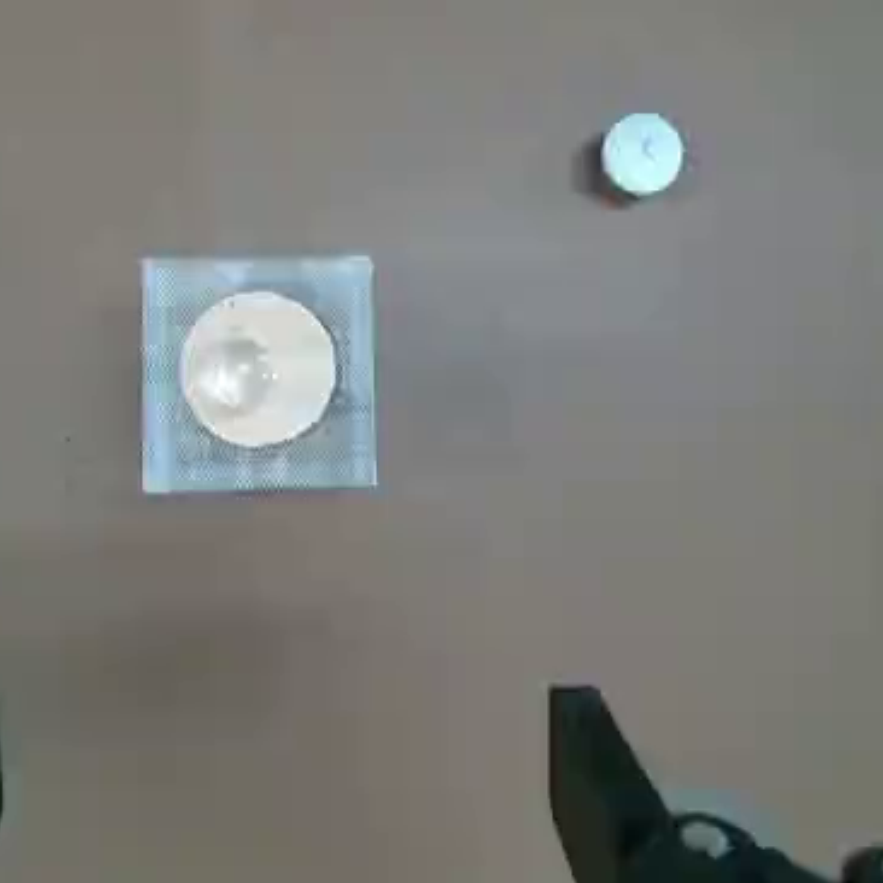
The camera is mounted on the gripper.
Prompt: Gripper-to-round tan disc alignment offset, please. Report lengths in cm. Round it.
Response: The move is 3 cm to the left and 2 cm up.

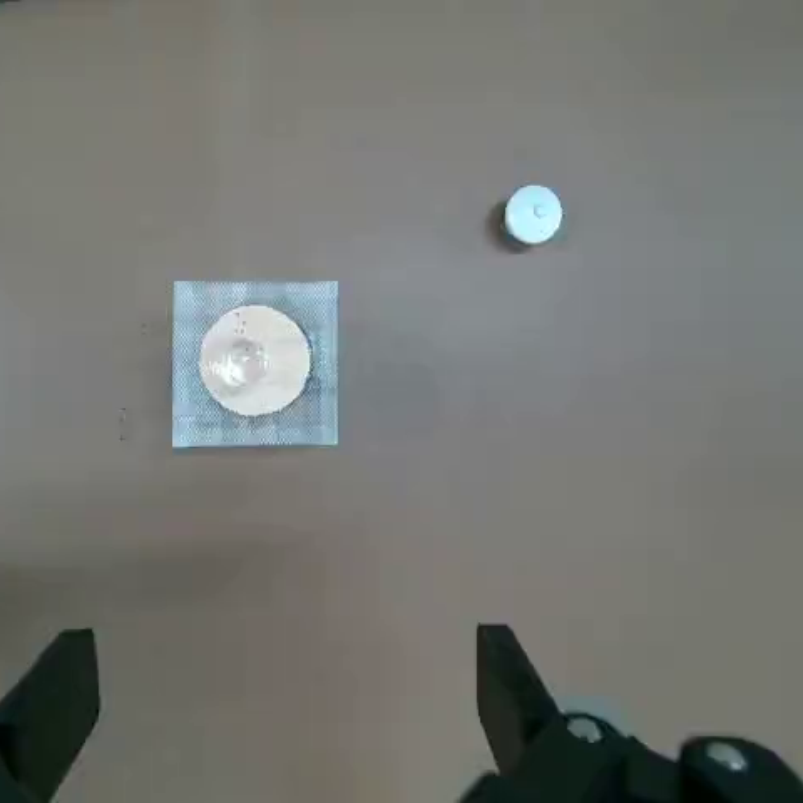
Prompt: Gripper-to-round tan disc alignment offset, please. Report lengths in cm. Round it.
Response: The move is 5 cm to the left and 5 cm up.

